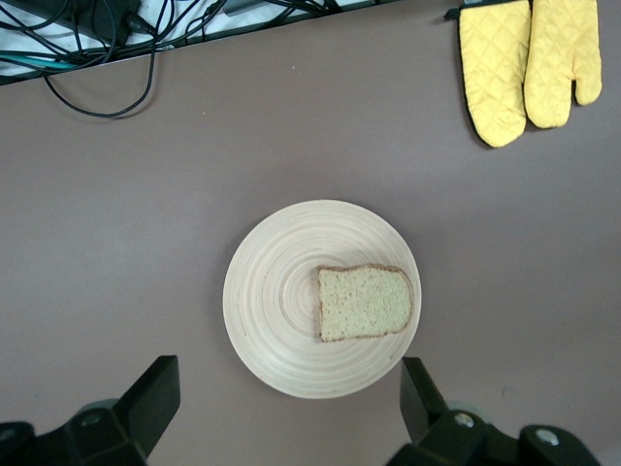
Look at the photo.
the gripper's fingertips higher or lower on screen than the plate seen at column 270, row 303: lower
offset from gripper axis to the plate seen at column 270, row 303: 5.7 cm left; 7.5 cm down
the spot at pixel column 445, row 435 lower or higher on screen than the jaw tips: lower
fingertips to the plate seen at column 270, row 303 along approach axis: 40.9 cm
